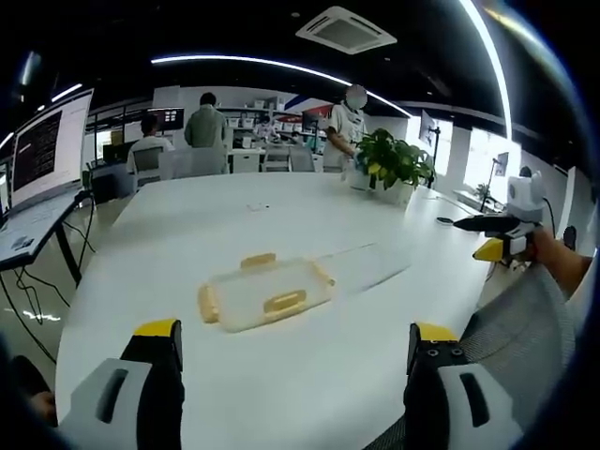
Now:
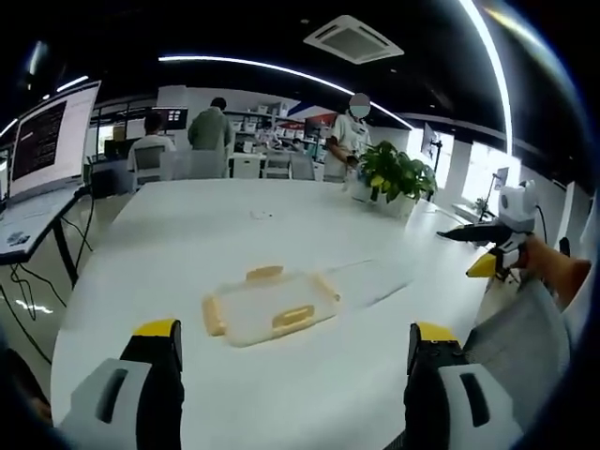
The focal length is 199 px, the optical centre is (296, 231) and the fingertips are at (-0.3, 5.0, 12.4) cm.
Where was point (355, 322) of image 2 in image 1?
[350, 307]
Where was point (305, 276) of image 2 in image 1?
[300, 262]
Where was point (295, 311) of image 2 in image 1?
[286, 296]
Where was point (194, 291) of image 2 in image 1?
[191, 282]
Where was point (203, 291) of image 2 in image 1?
[199, 281]
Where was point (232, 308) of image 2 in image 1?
[226, 296]
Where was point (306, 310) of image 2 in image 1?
[296, 295]
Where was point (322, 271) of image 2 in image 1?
[318, 257]
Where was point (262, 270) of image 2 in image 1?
[255, 258]
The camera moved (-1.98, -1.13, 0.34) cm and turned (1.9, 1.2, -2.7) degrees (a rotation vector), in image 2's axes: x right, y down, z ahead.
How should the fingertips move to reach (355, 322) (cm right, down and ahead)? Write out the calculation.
Same point in image 1: (350, 307)
Lens distortion: too large to triangulate
Depth ≈ 26.5 cm
Right of the camera ≈ 8.8 cm
Down from the camera ≈ 13.6 cm
Offset = (right, down, depth) - fingertips = (8.8, 13.6, 26.5) - (-0.3, 5.0, 12.4) = (9.1, 8.6, 14.1) cm
Between the fingers? no
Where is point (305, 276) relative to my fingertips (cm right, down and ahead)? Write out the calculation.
Same point in image 1: (300, 262)
Lens distortion: small
Corrected for the turn = (300, 262) rotated by (-1.9, -1.2, 2.7) degrees = (294, 269)
Shift in x = 294 - 305 = -11 px
Pixels from centre = 294 - 296 = -2 px
Depth = (focal length × move right - pixels from centre × move ahead) / shift = (199 × (-1.98) - (-2) × 0.34) / (-11) = (-394.02 - (-0.68)) / (-11) = -393.34 / (-11) = 35.8 cm
Right of the camera = (x - centre x) × depth / focal length = (305 - 296) × 35.8 / 199 = 1.6 cm
Down from the camera = (y - centre y) × depth / focal length = (276 - 231) × 35.8 / 199 = 8.1 cm
Offset = (right, down, depth) - fingertips = (1.6, 8.1, 35.8) - (-0.3, 5.0, 12.4) = (1.9, 3.1, 23.4) cm
Between the fingers? no
